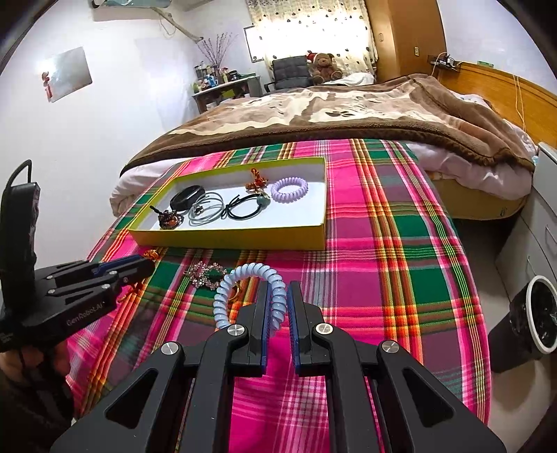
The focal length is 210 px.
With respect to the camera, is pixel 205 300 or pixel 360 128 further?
pixel 360 128

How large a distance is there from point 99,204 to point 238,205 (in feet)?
4.87

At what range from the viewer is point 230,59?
2019 millimetres

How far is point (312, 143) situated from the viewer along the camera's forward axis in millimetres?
417

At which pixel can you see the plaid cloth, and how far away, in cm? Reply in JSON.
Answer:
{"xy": [383, 279], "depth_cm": 17.3}

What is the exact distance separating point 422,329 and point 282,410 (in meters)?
0.12

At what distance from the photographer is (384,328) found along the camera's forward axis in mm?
142

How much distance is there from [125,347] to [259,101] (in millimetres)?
1653

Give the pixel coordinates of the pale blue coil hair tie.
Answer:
(244, 289)

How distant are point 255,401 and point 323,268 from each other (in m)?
0.13

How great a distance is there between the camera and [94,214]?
43.09 inches

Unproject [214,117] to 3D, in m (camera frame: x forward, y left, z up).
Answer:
(1.058, 0.355, 0.665)

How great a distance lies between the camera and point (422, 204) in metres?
0.23

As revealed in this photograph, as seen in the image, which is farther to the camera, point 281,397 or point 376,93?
point 376,93

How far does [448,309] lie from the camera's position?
0.433 feet

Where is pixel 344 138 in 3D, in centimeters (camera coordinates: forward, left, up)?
(50.9, -18.0, 25.4)

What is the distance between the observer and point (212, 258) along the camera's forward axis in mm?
237

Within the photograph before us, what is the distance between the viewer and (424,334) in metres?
0.13

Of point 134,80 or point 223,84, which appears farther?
point 223,84
